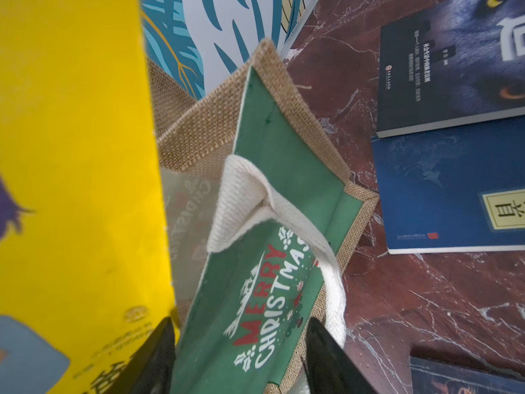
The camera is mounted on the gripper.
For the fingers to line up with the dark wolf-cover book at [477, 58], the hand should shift 23.1 centimetres right.
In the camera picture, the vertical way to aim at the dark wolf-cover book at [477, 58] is up.
